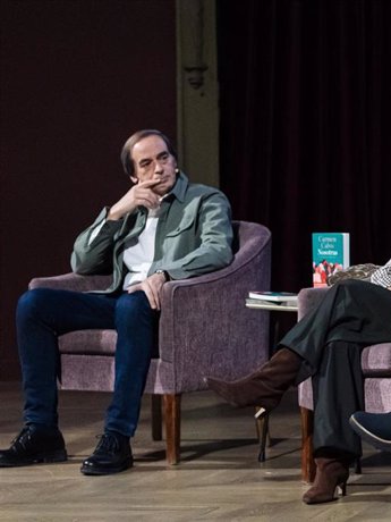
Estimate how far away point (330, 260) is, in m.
7.327
